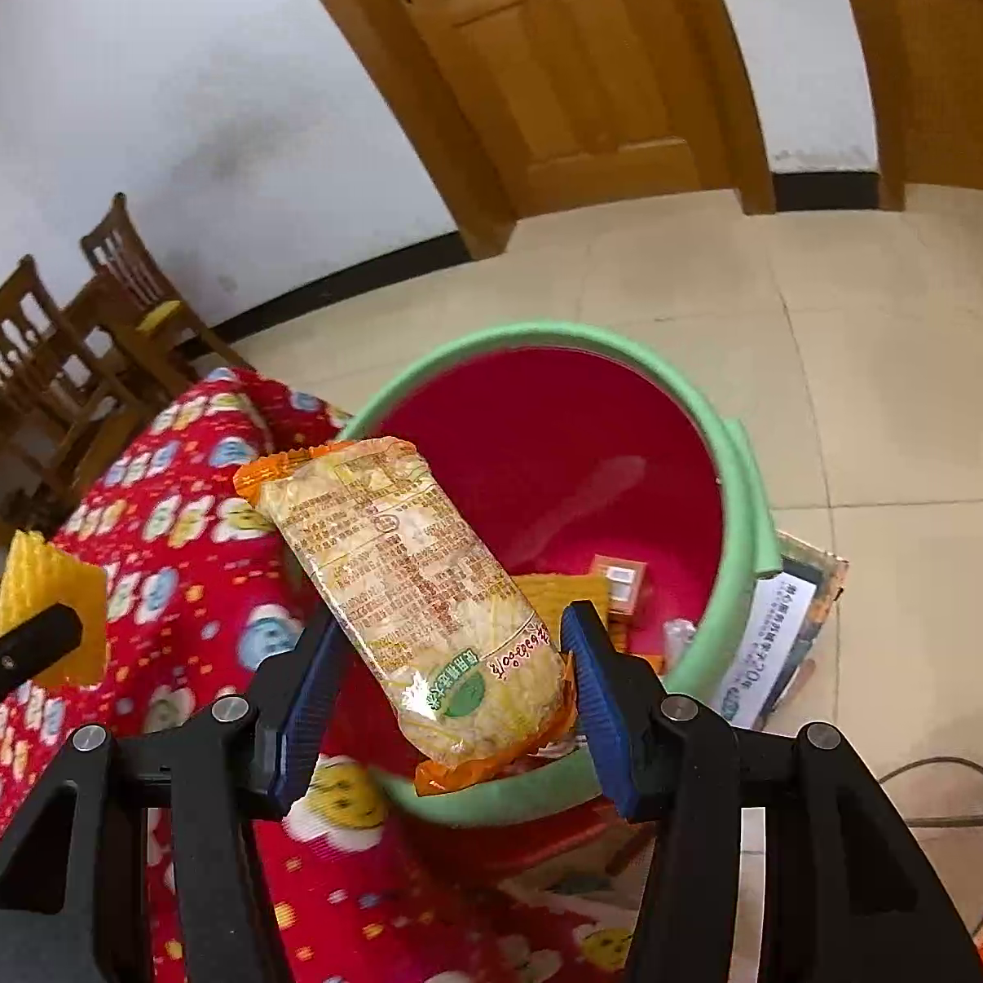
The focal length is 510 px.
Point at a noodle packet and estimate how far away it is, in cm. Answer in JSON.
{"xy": [469, 668], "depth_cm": 9.8}
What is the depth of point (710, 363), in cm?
88.6
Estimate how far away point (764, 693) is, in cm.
30.5
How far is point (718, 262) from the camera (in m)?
1.044
